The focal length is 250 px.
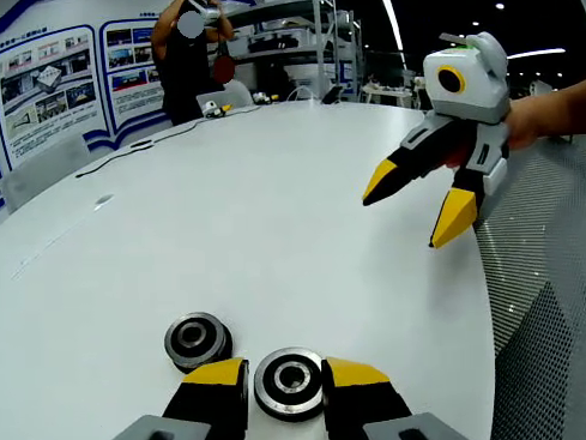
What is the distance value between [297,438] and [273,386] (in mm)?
35

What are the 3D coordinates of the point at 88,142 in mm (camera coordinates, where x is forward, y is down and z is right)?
(1531, -697, -1677)

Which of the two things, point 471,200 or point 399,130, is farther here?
point 399,130

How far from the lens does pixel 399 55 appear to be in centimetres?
461.9

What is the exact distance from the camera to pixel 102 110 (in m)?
1.561

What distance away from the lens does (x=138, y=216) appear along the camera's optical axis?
326 millimetres

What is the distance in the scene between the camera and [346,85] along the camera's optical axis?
3.413m

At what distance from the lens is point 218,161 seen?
50.5 cm

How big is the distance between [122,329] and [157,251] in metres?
0.106

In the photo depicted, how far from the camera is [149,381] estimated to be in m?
0.124

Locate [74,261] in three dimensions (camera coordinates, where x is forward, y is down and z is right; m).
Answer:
(0.238, 0.048, -0.284)

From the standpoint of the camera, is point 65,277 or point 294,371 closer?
point 294,371

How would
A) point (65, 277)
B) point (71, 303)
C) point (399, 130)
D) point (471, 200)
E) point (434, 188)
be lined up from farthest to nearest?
point (399, 130)
point (434, 188)
point (65, 277)
point (71, 303)
point (471, 200)

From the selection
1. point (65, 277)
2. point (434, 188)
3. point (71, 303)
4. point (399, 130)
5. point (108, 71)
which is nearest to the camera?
point (71, 303)

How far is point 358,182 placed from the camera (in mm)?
371

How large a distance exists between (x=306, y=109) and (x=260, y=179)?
2.999 ft

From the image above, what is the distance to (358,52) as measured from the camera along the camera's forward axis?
320.1cm

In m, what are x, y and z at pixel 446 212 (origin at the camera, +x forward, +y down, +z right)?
(0.159, -0.007, 0.110)

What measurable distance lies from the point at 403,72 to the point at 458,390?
631.0 cm

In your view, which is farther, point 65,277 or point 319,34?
point 319,34

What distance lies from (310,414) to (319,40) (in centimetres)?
242.9

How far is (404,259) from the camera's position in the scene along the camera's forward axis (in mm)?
220

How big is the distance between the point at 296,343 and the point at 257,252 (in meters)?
0.107
